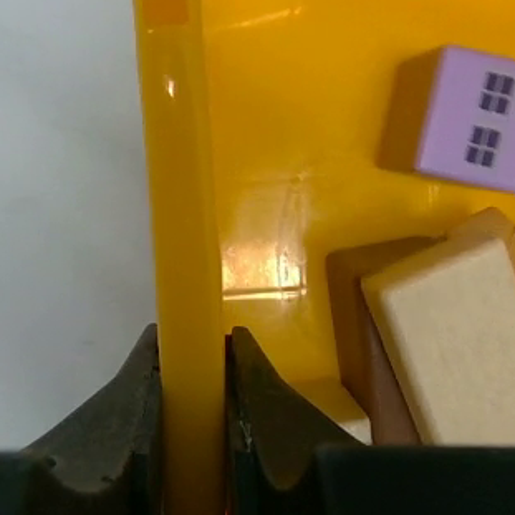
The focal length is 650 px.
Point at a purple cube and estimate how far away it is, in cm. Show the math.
Position in the image: (490, 108)
Edge pixels: (473, 183), (502, 57)
Span in pixels = √((502 - 473)² + (183 - 57)²) = 129 px
Real span ≈ 3.6 cm
Distance = focal length × real span / span in pixels = 650 × 3.6 / 129 = 18.1 cm
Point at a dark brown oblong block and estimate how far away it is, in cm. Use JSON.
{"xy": [366, 373], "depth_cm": 19.0}
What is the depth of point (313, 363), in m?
0.214
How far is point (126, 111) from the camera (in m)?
0.246
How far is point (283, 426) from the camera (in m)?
0.088
